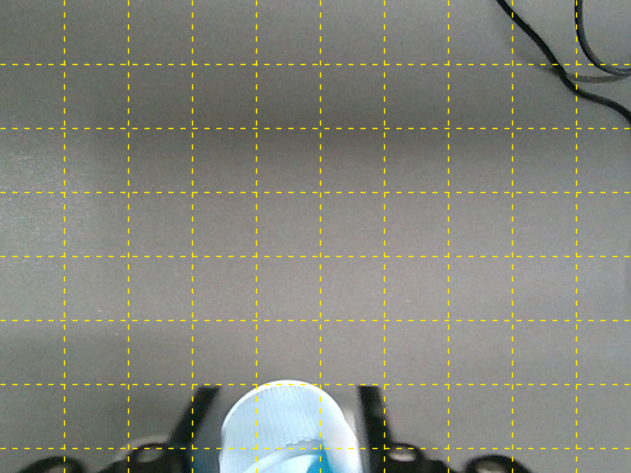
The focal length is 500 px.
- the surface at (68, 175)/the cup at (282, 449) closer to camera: the cup at (282, 449)
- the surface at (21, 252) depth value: 28.5 centimetres
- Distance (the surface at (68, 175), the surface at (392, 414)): 25.1 centimetres
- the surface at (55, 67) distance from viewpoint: 29.2 centimetres
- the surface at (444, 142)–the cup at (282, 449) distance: 22.0 centimetres
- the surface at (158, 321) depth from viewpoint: 29.9 centimetres
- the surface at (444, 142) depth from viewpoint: 33.7 centimetres
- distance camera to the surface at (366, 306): 32.3 centimetres
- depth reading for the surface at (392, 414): 32.5 centimetres
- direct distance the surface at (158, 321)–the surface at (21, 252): 8.8 centimetres
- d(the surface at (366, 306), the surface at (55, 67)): 23.9 centimetres
